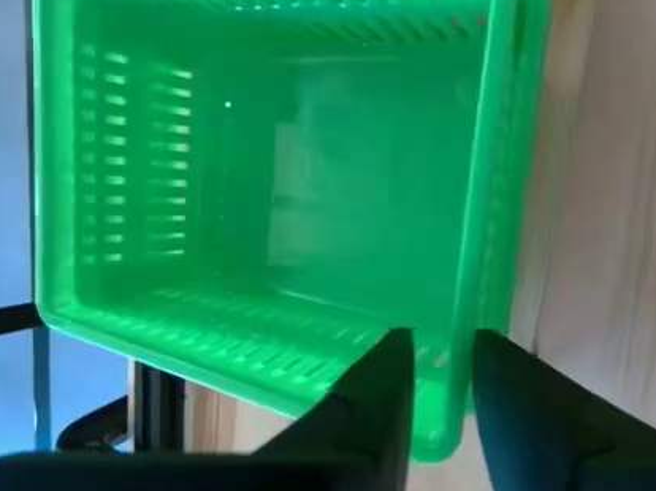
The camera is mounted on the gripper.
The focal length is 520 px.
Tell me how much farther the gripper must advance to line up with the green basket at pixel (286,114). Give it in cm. 11.9 cm
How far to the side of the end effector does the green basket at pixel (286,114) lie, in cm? 5.9 cm to the left
